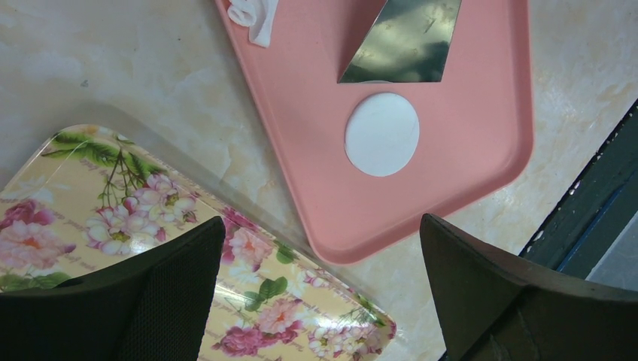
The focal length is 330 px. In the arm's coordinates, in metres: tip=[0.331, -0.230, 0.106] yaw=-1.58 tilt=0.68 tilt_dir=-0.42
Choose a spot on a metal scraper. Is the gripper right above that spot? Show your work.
Metal scraper: pixel (402, 53)
Going straight down, the gripper lands at: (287, 180)
Gap right in the image ≈ 0.077 m
Gap up in the image ≈ 0.085 m
Image right, in the arm's axes = (cos(yaw), sin(yaw)) = (cos(-1.58), sin(-1.58)) = (-0.009, -1.000)
Image up, in the arm's axes = (-sin(yaw), cos(yaw)) = (1.000, -0.009)
Move = gap right · image right + gap up · image up = 0.077 · (-0.009, -1.000) + 0.085 · (1.000, -0.009) = (0.084, -0.078) m
Target = tip + move = (0.331, -0.230) + (0.084, -0.078) = (0.415, -0.308) m
Length of the move = √(0.084² + (-0.078)²) = 0.115 m
Lined up (within 0.02 m)? 0.115 ≥ 0.02, so no
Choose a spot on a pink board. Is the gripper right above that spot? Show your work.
Pink board: pixel (362, 210)
Going straight down, the gripper lands at: (287, 180)
Gap right in the image ≈ 0.062 m
Gap up in the image ≈ -0.032 m
Image right, in the arm's axes = (cos(yaw), sin(yaw)) = (cos(-1.58), sin(-1.58)) = (-0.009, -1.000)
Image up, in the arm's axes = (-sin(yaw), cos(yaw)) = (1.000, -0.009)
Move = gap right · image right + gap up · image up = 0.062 · (-0.009, -1.000) + (-0.032) · (1.000, -0.009) = (-0.033, -0.062) m
Target = tip + move = (0.331, -0.230) + (-0.033, -0.062) = (0.298, -0.292) m
Length of the move = √((-0.033)² + (-0.062)²) = 0.070 m
Lined up (within 0.02 m)? 0.070 ≥ 0.02, so no
